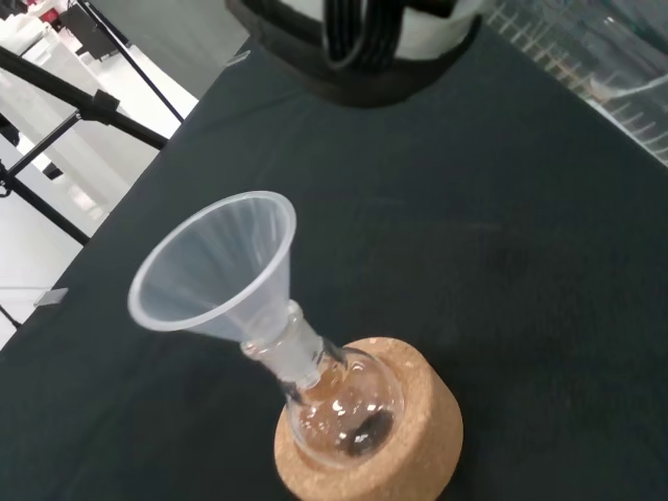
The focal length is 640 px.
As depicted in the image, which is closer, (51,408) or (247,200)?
(247,200)

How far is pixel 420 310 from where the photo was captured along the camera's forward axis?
0.337 m

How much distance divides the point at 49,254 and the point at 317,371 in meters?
1.552

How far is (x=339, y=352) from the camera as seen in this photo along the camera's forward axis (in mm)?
261

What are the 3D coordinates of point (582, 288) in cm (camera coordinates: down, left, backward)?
(1.7, -11.1, -28.9)

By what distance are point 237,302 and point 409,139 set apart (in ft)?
0.961

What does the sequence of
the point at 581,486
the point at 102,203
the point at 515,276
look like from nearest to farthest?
the point at 581,486 < the point at 515,276 < the point at 102,203

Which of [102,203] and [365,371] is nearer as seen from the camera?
[365,371]

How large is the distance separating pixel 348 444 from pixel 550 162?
0.663 ft

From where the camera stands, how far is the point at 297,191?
1.663 feet

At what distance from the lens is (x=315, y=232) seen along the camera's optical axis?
449 mm

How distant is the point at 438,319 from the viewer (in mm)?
325

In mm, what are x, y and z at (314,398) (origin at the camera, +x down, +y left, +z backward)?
(59, 9, -256)

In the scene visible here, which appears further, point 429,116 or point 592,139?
point 429,116

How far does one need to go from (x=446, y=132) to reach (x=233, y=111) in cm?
35.0

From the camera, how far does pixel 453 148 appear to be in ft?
1.402

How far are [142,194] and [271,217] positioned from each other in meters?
0.512

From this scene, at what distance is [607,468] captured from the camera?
0.753ft

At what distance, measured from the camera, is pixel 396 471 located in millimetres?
244

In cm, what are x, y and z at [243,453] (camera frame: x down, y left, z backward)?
(10.6, 4.9, -33.5)

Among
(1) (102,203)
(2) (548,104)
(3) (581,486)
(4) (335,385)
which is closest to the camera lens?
(3) (581,486)

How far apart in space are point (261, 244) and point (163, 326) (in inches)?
2.00

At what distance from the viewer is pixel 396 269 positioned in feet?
1.218
